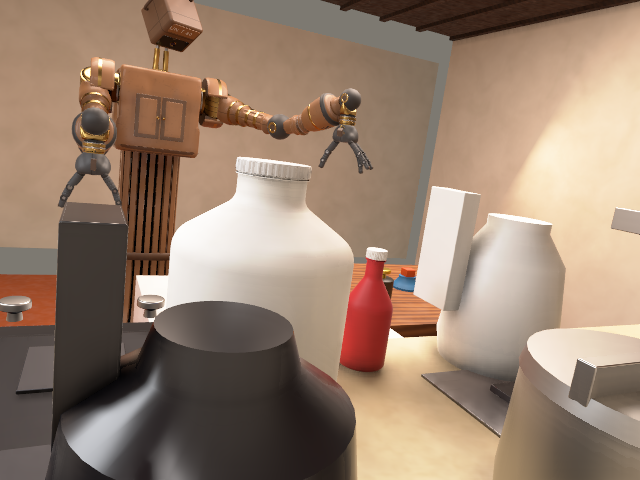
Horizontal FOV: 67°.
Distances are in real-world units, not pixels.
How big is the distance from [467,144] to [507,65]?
2.496 feet

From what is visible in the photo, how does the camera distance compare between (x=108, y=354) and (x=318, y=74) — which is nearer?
(x=108, y=354)

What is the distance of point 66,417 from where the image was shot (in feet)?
1.036

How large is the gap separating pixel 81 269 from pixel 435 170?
4957mm

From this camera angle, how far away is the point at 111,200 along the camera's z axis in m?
5.006

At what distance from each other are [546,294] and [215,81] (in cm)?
159.8

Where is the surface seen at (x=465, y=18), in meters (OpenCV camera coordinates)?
(1.216, -1.851, 4.064)

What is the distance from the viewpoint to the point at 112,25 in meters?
4.666

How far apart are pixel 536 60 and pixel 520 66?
0.161 metres

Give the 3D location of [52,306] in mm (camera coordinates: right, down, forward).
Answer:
(-1880, 467, 3417)

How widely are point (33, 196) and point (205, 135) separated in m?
1.778

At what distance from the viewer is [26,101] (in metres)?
4.515

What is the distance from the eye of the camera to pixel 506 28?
419.0 cm

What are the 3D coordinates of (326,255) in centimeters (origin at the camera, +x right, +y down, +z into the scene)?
(0.8, 1.8, 57.0)

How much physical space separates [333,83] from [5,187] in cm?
359.2

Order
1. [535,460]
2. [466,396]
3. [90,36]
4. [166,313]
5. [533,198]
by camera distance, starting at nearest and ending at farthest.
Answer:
[166,313]
[535,460]
[466,396]
[533,198]
[90,36]

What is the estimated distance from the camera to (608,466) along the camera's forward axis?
0.415 meters

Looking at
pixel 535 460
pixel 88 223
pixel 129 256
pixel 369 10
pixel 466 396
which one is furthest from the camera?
pixel 369 10

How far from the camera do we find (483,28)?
4.399 meters

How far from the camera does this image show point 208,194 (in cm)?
540.5

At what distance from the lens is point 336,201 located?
239.69 inches

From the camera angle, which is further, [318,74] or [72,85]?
[318,74]

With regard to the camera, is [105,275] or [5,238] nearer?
[105,275]
